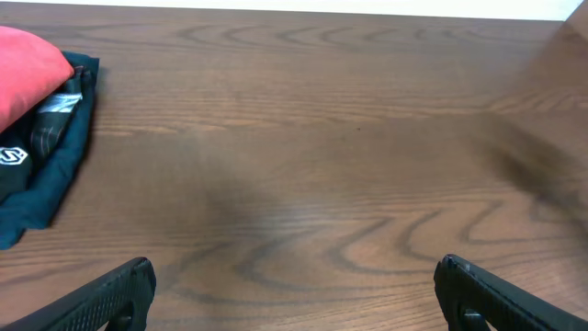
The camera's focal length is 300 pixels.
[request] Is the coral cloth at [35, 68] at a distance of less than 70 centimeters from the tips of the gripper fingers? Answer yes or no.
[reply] yes
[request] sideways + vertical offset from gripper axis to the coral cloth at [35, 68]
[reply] 29.3 centimeters to the left, 2.4 centimeters up
